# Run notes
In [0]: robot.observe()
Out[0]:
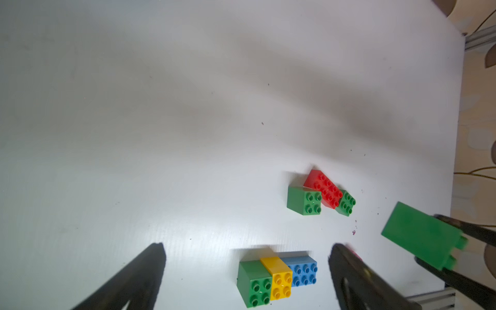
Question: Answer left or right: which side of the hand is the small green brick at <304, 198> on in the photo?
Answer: Right.

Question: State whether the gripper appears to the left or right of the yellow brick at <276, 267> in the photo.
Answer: Left.

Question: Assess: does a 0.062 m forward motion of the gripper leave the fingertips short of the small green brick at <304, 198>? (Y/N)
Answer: Y.

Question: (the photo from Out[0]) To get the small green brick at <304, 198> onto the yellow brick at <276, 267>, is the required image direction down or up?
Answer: Down.

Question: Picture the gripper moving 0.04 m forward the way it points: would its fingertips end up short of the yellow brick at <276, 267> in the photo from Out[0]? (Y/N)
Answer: Y.

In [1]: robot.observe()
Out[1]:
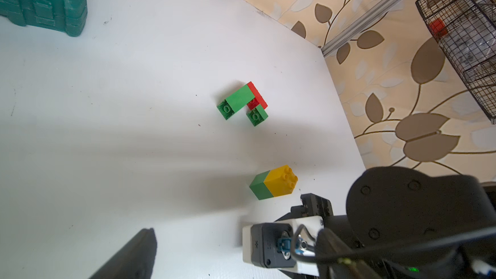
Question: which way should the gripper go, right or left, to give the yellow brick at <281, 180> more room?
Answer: Left.

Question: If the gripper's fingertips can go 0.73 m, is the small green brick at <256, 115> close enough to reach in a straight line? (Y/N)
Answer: Y.

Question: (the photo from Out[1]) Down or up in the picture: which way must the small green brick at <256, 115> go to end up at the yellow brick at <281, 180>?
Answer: Down.

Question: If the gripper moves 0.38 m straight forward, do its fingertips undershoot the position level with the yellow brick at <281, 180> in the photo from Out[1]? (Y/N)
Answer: N.

